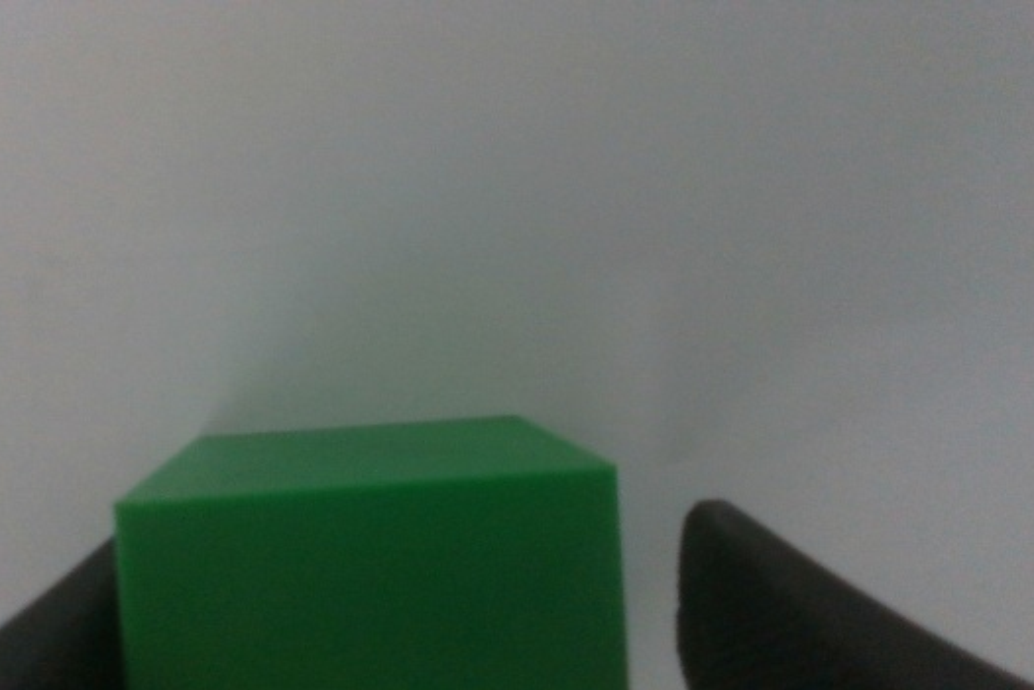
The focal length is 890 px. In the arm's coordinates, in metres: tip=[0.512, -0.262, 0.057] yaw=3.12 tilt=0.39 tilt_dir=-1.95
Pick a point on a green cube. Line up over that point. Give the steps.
Green cube: pixel (368, 571)
Where the gripper would land: (437, 586)
Error right in the image ≈ -0.011 m
Error up in the image ≈ 0.008 m
Image right, in the arm's axes = (cos(yaw), sin(yaw)) = (cos(3.12), sin(3.12)) = (-1.000, 0.022)
Image up, in the arm's axes = (-sin(yaw), cos(yaw)) = (-0.022, -1.000)
Move = error right · image right + error up · image up = -0.011 · (-1.000, 0.022) + 0.008 · (-0.022, -1.000) = (0.011, -0.008) m
Goal = tip + move = (0.512, -0.262) + (0.011, -0.008) = (0.523, -0.270) m
Length of the move = √(0.011² + (-0.008)²) = 0.014 m
Already lined up (within 0.02 m)? 0.014 < 0.02, so yes
